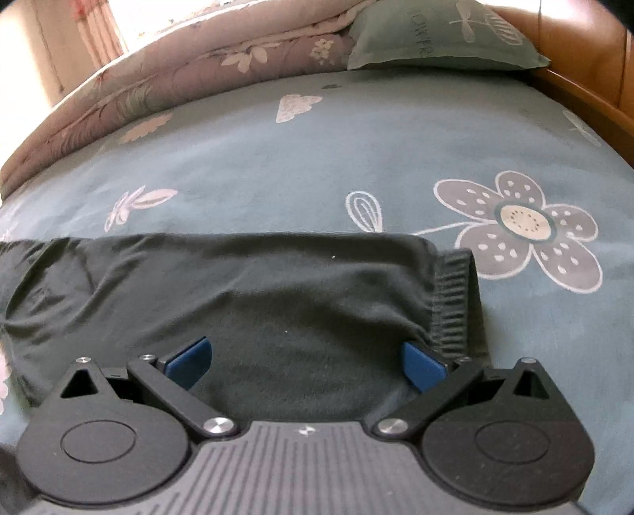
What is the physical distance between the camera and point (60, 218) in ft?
1.168

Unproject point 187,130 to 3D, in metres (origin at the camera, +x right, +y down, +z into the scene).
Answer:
(-0.214, -0.251, 0.447)

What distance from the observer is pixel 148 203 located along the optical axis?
0.298 metres

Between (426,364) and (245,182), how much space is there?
9.50 inches

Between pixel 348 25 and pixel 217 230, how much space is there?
0.636 metres

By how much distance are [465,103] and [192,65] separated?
64.0 cm

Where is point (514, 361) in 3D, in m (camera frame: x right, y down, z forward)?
(0.112, 0.048, 0.127)

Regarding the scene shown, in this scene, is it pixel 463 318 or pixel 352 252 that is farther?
pixel 352 252

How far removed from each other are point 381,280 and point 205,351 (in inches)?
3.95

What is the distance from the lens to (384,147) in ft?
0.929

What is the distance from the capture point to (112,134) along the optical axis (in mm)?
619

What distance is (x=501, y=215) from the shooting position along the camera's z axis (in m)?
0.198

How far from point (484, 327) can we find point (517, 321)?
0.023 m

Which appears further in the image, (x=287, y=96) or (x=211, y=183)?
(x=287, y=96)

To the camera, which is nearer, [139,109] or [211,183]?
[211,183]

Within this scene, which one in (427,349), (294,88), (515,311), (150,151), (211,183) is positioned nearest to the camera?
(427,349)

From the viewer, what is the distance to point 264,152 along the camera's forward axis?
0.314 metres

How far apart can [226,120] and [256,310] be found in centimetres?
39.3

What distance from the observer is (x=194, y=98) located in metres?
0.614

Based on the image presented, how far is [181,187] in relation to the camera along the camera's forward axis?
0.988 feet

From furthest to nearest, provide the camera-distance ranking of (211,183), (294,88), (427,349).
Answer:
1. (294,88)
2. (211,183)
3. (427,349)

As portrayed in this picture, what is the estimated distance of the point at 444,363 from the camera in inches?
3.61

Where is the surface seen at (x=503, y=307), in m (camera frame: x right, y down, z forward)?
(0.117, 0.021, 0.150)
